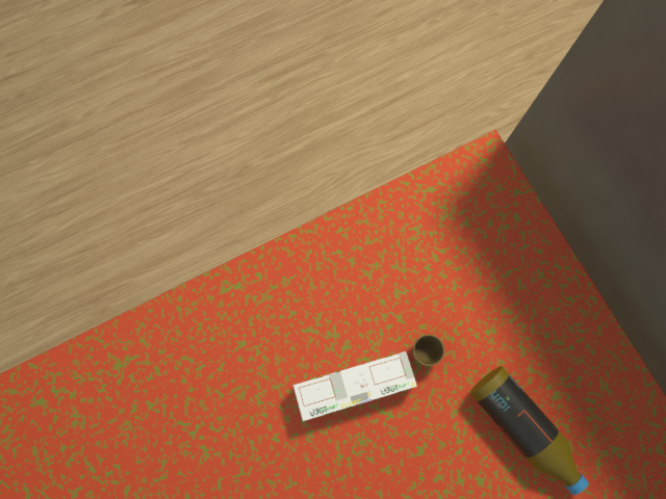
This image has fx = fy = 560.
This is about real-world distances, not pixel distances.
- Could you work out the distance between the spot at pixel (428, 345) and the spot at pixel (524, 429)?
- 187 millimeters.
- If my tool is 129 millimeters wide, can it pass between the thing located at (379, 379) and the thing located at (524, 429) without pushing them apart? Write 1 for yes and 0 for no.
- 0
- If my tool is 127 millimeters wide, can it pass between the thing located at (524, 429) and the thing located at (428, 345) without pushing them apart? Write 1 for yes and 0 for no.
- 0
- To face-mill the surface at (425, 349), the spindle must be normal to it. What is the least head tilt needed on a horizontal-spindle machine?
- 90 deg.
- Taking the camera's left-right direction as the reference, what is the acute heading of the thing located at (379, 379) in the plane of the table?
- 16 deg.
